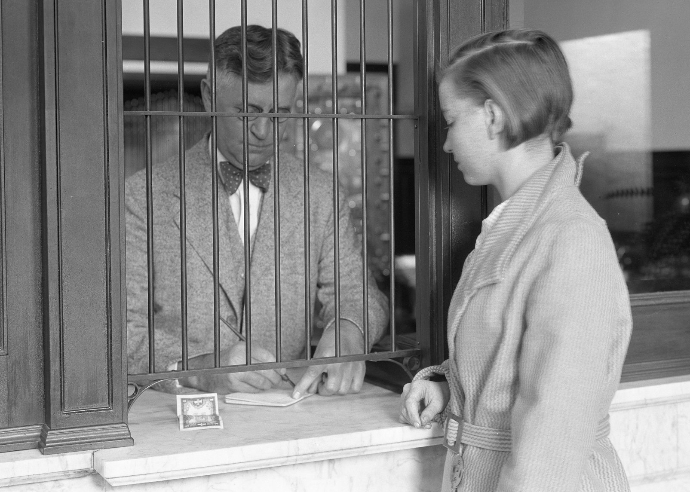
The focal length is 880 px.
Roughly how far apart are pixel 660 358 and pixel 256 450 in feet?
3.70

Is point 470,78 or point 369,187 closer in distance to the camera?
point 470,78

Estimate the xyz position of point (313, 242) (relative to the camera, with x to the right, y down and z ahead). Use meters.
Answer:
(-0.08, -0.01, 2.27)

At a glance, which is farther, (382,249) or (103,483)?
(382,249)

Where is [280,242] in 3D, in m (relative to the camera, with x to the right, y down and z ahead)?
(-0.16, -0.01, 2.19)

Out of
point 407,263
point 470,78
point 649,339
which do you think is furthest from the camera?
point 407,263

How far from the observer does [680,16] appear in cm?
246

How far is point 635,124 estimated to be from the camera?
2419mm

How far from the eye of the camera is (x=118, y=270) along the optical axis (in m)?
1.57

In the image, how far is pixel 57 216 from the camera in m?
1.53

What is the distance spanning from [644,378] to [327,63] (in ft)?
8.36

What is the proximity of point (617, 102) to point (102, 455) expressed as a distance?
5.41 ft

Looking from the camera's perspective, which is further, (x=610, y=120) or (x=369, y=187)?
(x=369, y=187)

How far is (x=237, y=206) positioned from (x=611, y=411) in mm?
1041

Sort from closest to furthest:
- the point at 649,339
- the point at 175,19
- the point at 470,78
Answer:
the point at 470,78 < the point at 649,339 < the point at 175,19

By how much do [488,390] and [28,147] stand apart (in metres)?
0.90

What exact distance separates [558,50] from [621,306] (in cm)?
44

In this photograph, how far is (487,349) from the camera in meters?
1.44

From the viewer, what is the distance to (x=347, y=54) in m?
4.32

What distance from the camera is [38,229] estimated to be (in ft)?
5.12

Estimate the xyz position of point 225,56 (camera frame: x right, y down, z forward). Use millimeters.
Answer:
(-290, -458, 2127)

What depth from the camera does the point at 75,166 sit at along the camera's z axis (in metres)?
1.53

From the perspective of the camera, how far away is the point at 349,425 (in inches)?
68.2
